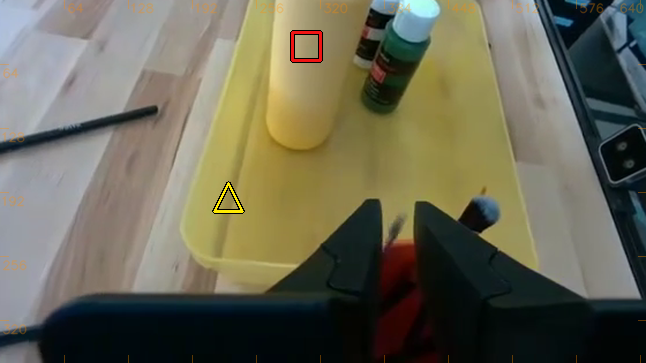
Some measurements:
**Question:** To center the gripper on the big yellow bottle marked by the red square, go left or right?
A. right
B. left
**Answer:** B. left

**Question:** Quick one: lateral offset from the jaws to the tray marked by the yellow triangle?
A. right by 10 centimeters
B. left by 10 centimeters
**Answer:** B. left by 10 centimeters

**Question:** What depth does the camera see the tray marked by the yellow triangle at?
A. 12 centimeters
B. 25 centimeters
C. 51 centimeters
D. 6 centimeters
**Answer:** B. 25 centimeters

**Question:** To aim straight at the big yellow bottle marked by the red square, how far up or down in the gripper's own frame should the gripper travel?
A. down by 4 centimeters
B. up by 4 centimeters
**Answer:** B. up by 4 centimeters

